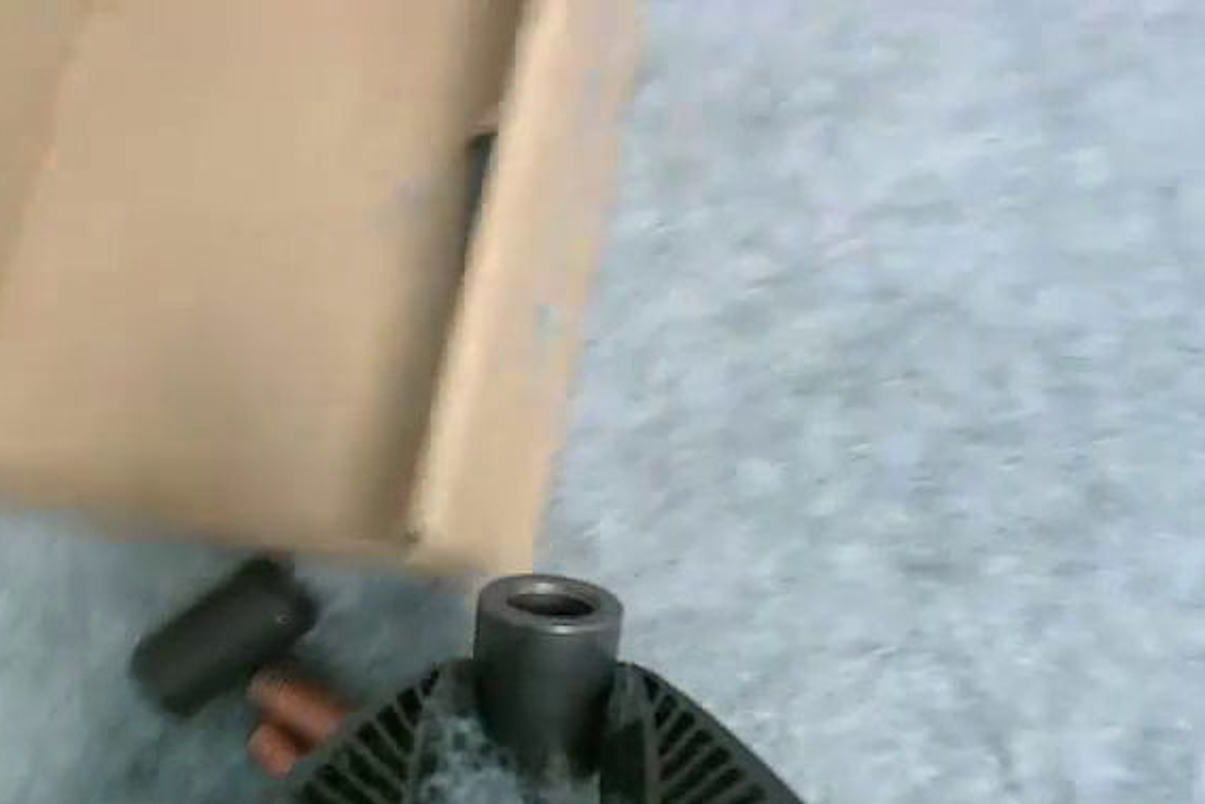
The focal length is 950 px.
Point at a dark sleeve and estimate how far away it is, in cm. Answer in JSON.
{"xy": [548, 637], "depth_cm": 11.0}
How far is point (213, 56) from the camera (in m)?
0.231
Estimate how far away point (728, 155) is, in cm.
19.9
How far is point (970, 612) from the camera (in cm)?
17.1
